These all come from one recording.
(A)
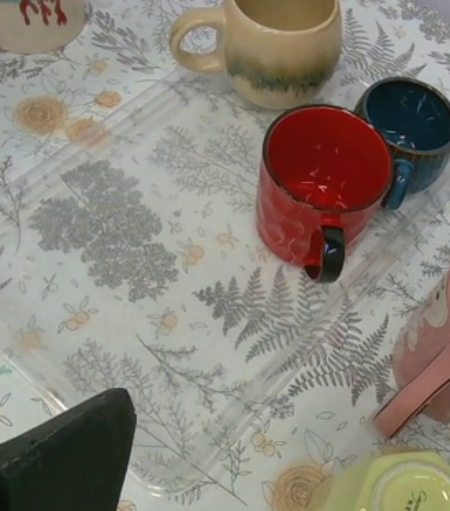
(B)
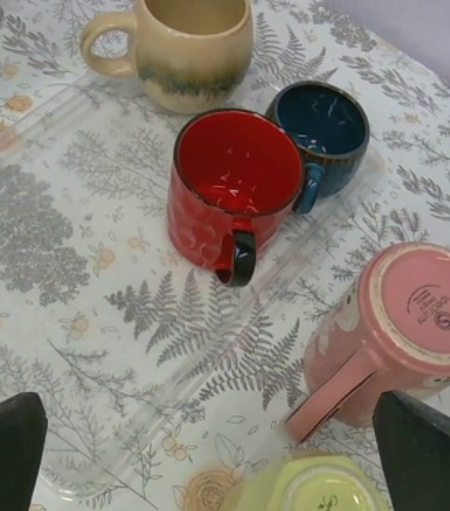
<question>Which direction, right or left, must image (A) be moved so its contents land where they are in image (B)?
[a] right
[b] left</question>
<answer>b</answer>
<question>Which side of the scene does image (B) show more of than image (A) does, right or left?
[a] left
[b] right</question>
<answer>b</answer>
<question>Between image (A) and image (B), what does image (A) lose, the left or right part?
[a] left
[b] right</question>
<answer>b</answer>
